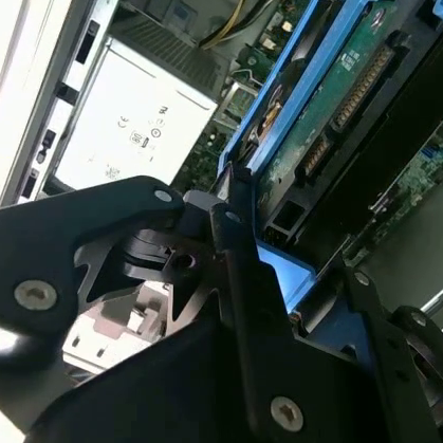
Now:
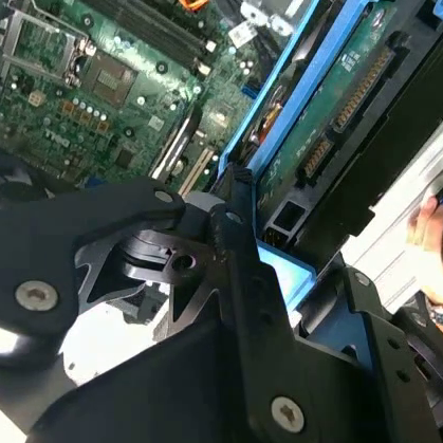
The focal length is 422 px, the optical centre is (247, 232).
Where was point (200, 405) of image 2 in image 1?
on the gripper
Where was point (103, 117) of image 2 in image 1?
hidden
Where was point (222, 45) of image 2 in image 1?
hidden
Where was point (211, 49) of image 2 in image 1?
hidden
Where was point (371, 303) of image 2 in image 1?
on the gripper
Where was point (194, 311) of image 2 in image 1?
on the gripper
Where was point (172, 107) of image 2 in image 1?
hidden
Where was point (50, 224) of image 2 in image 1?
on the gripper
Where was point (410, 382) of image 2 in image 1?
on the gripper
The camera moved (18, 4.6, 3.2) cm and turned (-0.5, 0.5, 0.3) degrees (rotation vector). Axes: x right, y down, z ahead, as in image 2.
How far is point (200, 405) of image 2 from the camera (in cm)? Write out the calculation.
In image 1: it moves with the camera, so can't triangulate
Depth by eye ~ 6.7 cm
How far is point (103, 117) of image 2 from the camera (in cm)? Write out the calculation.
In image 1: hidden, so can't triangulate
Depth by eye ~ 41.4 cm
